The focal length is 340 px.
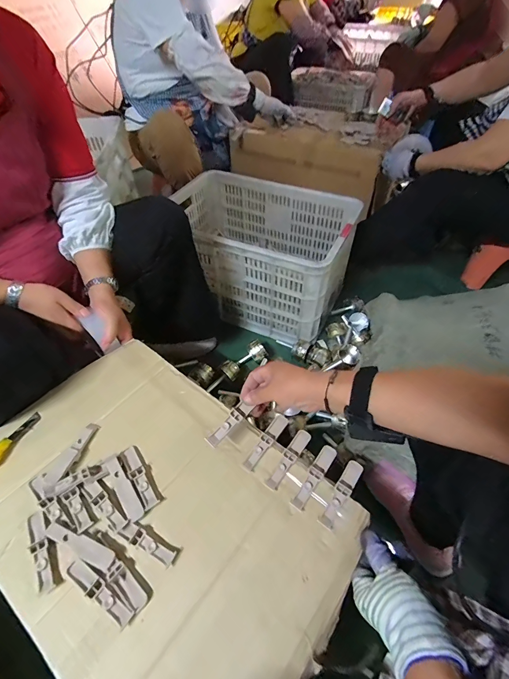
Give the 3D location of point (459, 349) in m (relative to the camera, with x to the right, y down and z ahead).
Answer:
(0.479, 0.023, 0.785)

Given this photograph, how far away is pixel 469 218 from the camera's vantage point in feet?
3.506

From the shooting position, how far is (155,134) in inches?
41.61

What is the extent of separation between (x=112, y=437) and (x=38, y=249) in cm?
39.1

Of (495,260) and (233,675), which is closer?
(233,675)

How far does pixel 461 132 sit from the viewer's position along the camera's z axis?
1.098 metres

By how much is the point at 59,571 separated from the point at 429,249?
1.364 meters

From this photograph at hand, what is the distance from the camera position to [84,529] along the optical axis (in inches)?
16.65

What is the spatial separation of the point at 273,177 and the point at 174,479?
1.244 metres

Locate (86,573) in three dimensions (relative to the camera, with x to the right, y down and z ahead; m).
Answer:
(-0.197, 0.274, 0.393)

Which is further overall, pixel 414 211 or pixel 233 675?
pixel 414 211

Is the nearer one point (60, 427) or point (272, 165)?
point (60, 427)

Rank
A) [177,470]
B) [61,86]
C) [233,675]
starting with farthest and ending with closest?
1. [61,86]
2. [177,470]
3. [233,675]

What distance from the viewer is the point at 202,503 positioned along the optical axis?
0.446 metres

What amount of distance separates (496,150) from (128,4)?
1.142m

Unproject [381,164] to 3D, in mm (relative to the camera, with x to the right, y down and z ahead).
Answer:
(401, -554, 1059)

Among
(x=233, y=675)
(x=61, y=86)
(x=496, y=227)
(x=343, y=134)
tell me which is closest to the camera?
(x=233, y=675)

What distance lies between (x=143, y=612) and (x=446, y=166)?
3.804ft

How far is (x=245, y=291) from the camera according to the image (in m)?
0.938

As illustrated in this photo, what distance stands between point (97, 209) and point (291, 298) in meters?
0.484

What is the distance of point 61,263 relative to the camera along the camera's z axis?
0.671 meters

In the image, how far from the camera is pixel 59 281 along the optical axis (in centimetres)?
67.2

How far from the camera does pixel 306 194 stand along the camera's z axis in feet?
3.294
